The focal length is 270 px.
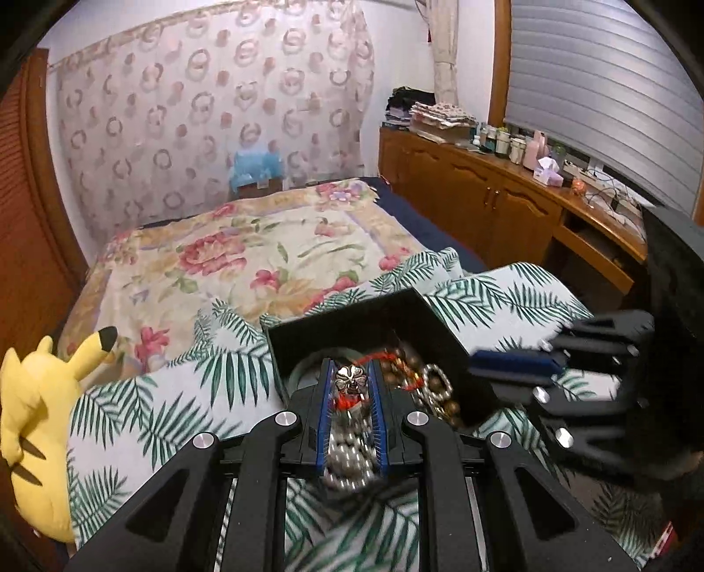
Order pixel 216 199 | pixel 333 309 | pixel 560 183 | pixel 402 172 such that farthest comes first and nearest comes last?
1. pixel 402 172
2. pixel 216 199
3. pixel 560 183
4. pixel 333 309

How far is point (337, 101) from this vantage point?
5.045 feet

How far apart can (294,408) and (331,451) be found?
0.10 meters

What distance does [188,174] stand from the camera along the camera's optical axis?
1.44 metres

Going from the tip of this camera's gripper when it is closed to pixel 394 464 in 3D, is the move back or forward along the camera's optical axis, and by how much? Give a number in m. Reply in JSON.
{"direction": "back", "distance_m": 0.064}

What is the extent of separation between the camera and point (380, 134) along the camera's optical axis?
186.5cm

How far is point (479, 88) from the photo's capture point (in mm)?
1288

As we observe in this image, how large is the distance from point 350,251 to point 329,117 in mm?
1358

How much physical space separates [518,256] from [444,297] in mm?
1138

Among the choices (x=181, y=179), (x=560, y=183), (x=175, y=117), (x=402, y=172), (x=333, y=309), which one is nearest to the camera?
(x=333, y=309)

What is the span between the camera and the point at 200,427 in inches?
7.20

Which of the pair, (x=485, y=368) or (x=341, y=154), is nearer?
(x=485, y=368)

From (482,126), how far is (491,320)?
1768 millimetres

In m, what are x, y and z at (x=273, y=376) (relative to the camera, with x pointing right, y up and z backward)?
(-0.070, -0.068, -0.226)

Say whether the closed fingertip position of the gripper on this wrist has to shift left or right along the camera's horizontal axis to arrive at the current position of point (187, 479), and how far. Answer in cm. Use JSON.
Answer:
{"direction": "left", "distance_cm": 4.2}

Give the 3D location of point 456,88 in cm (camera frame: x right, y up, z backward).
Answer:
(75.4, 152.9, -141.3)

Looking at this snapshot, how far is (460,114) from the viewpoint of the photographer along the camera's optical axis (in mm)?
1297

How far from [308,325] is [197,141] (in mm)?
1831

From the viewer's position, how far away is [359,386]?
0.13 meters

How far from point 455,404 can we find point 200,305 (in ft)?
2.25

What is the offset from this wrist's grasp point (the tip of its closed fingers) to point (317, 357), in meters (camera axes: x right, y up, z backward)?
(-0.029, -0.015, -0.097)

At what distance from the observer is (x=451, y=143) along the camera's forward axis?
136.9 centimetres

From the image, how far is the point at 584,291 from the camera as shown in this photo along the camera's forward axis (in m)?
0.99

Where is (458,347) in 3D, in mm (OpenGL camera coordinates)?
(79, -35, -188)

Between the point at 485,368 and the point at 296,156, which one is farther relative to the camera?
the point at 296,156

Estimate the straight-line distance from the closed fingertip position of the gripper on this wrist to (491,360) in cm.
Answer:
8.3

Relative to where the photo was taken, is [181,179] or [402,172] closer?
[181,179]
